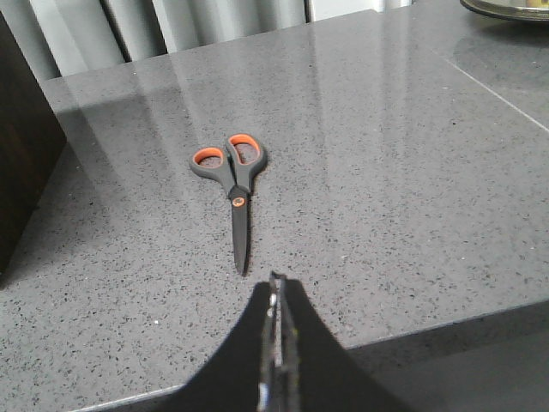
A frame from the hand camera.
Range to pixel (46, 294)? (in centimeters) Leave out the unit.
33.3
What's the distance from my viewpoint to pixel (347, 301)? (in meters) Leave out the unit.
0.285
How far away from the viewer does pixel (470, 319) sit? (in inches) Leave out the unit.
10.3
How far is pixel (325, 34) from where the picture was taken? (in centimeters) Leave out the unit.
71.1
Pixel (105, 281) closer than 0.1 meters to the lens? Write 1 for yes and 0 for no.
0
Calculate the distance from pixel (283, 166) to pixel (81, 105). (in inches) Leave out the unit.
14.8
